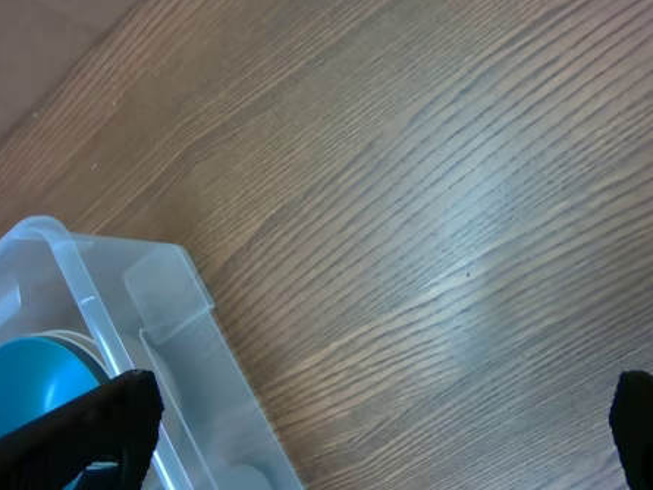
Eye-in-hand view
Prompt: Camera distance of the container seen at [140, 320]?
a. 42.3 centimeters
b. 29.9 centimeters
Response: a.

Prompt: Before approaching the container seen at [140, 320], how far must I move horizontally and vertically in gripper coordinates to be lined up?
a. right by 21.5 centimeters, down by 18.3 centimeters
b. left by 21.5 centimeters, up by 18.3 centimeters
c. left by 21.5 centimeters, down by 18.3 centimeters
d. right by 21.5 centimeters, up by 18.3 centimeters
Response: c.

